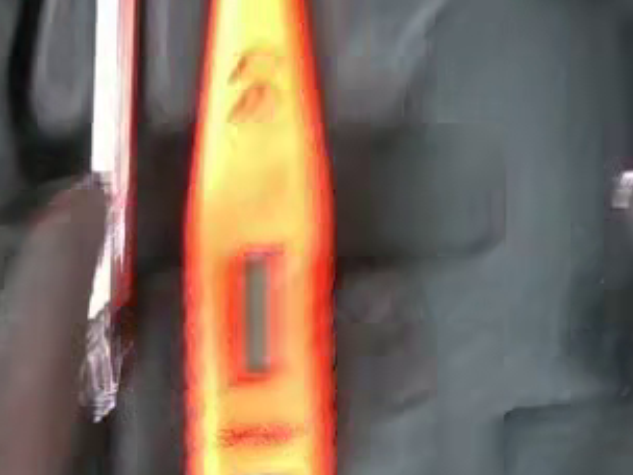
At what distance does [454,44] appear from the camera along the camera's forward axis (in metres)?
0.132

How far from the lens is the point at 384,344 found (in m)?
0.119

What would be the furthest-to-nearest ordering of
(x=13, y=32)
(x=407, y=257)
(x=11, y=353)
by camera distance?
(x=407, y=257), (x=13, y=32), (x=11, y=353)

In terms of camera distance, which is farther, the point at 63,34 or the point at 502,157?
the point at 502,157

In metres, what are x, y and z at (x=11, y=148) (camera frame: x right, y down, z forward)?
(-0.041, -0.012, 0.109)

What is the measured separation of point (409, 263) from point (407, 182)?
0.043ft

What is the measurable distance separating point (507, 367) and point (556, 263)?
0.75 inches

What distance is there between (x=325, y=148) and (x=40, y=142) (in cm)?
4.3

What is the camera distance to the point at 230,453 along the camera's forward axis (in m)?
0.109

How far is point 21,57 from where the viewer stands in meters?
0.109

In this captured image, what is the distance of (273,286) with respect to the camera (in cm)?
10.9

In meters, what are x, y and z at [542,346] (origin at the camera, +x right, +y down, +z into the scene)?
(0.037, 0.018, 0.139)

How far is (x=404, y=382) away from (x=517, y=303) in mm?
29

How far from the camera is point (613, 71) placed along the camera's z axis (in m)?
0.134

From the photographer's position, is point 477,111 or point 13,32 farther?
point 477,111

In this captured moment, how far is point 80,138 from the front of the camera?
0.368 feet

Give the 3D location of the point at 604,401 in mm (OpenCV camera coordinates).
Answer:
(48, 27, 140)

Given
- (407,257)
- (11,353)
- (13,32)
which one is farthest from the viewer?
(407,257)

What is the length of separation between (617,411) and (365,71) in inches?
2.85

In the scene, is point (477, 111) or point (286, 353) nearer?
point (286, 353)

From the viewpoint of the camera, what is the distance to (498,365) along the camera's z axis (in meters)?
0.138

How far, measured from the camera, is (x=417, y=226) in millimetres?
134
